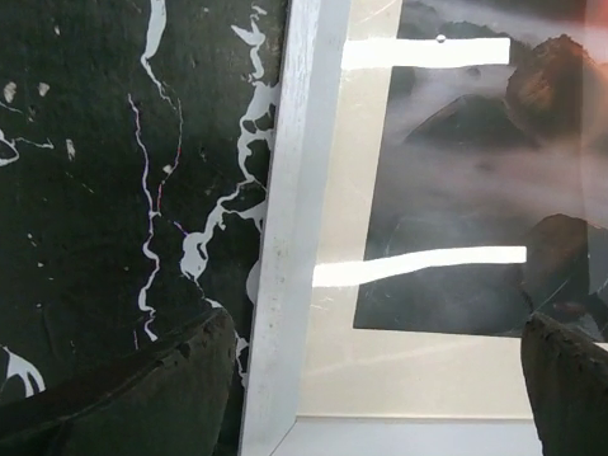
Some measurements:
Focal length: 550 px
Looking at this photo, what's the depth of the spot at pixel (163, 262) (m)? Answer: Approximately 0.247 m.
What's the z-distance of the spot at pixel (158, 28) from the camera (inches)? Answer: The spot at pixel (158, 28) sits about 9.0 in away.
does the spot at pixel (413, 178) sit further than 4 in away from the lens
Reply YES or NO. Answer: YES
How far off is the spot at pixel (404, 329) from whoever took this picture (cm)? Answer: About 25.8 cm from the camera.
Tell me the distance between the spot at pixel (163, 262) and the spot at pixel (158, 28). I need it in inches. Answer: Close to 3.7 in.
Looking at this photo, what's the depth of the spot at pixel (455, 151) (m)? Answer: I'd say 0.242 m.
